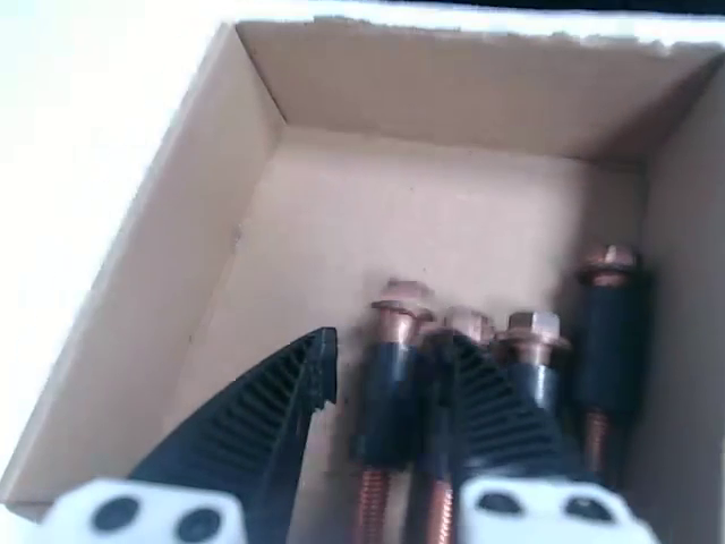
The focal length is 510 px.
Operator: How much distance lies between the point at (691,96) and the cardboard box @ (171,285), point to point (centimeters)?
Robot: 17.2
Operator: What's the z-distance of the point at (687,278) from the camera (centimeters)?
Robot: 13.4
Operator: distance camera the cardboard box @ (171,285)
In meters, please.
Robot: 0.172
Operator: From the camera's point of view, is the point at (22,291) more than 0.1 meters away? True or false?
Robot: true
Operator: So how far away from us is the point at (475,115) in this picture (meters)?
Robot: 0.182
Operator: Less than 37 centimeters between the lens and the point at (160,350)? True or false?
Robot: true
